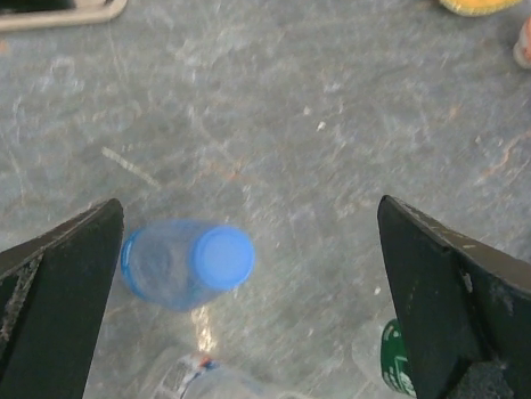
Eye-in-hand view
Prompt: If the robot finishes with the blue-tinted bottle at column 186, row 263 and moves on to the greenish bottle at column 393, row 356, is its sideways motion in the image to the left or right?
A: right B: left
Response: A

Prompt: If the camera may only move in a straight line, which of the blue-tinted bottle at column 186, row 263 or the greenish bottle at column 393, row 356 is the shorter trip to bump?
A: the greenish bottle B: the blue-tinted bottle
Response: B

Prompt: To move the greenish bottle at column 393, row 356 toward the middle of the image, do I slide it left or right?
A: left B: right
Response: A

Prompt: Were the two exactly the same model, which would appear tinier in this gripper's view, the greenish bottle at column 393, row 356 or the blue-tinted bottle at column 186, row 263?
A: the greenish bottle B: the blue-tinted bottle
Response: A

